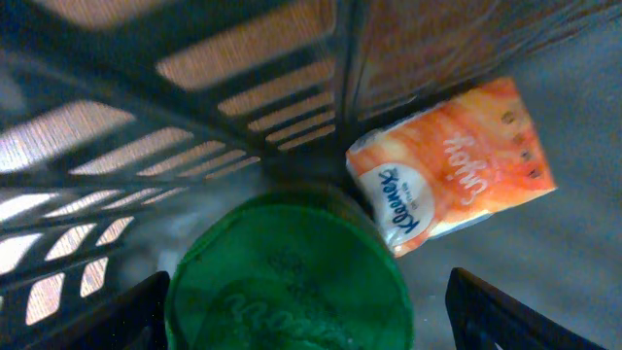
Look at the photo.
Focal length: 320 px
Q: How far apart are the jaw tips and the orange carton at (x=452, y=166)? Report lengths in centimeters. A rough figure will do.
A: 8 cm
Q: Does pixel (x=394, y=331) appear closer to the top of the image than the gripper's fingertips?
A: no
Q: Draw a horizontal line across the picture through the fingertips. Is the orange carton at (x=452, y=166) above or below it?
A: above
